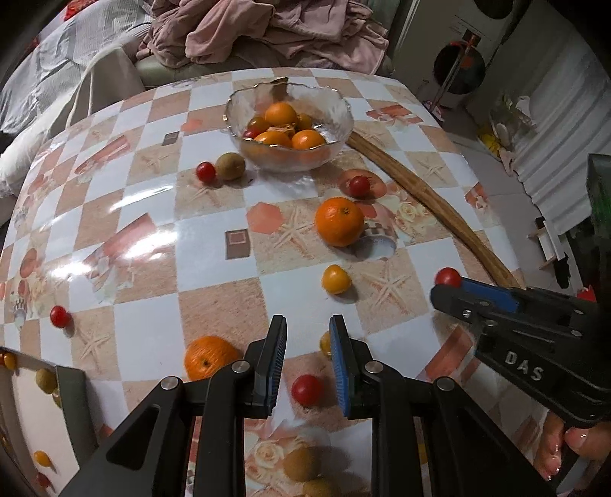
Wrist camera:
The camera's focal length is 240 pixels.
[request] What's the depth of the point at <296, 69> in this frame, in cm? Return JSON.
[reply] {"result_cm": 30.2}
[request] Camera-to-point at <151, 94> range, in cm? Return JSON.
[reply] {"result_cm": 24.7}
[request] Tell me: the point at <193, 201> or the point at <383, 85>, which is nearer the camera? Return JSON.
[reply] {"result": "point at <193, 201>"}
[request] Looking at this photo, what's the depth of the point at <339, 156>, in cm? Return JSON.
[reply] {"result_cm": 23.5}
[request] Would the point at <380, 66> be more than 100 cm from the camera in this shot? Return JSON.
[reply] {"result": false}
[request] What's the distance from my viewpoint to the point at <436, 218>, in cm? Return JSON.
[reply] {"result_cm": 22.2}
